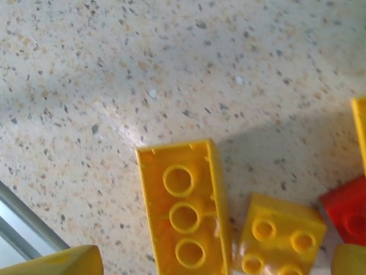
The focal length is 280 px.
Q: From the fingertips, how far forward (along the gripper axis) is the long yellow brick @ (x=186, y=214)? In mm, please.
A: 30 mm from the fingertips.
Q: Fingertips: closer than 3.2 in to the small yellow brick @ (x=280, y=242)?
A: yep
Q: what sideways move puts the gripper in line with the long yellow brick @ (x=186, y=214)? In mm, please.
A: 12 mm to the left to line up with the long yellow brick @ (x=186, y=214).
